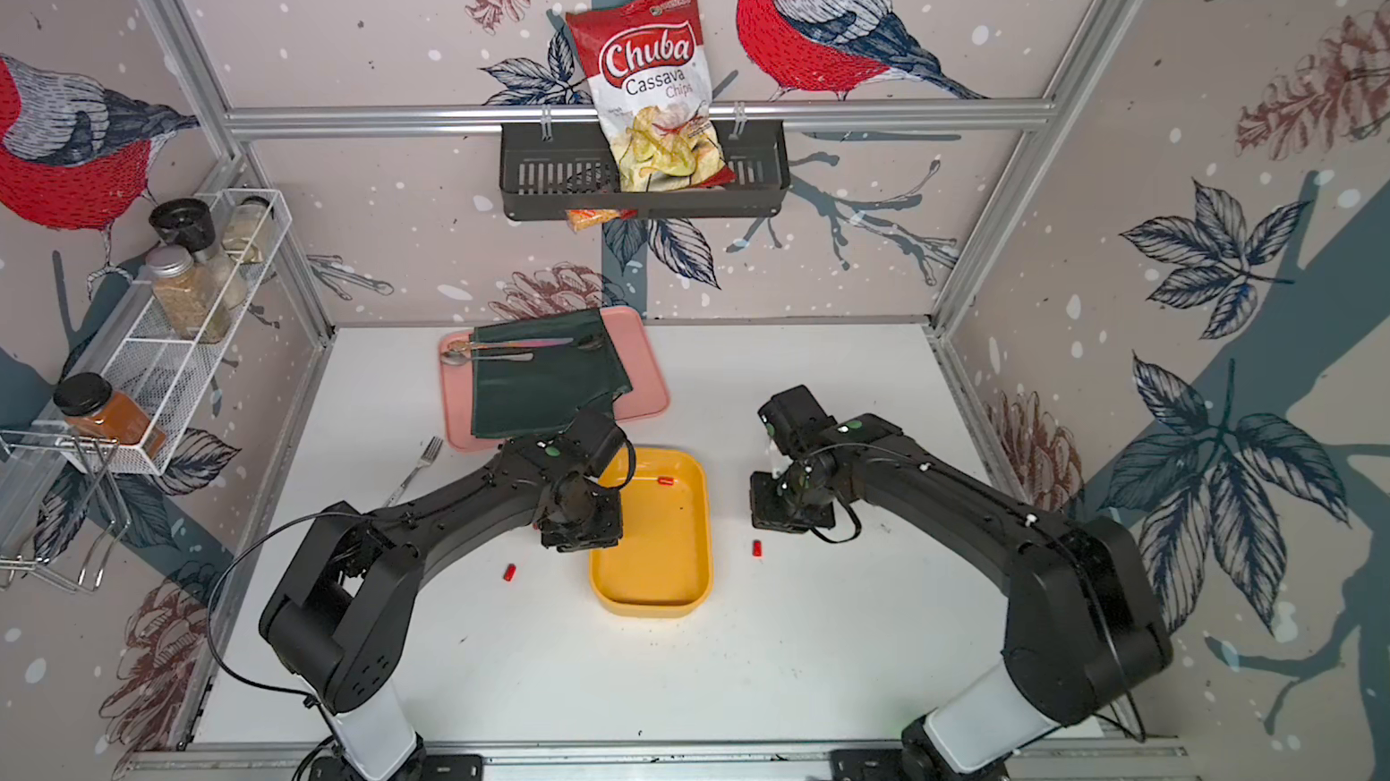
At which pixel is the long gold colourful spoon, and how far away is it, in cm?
(458, 343), 119.6 cm
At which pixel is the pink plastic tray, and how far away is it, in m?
(647, 395), 1.111 m
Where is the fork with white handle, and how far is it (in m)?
(430, 454), 1.052 m
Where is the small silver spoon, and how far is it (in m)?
(452, 357), 1.160 m
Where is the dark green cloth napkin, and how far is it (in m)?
(505, 394), 1.122 m
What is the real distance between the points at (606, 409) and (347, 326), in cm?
53.6
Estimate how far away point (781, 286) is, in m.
1.244
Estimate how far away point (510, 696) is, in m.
0.829
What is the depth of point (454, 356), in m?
1.163
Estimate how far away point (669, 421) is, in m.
1.091
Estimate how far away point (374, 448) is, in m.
1.061
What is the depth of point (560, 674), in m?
0.835
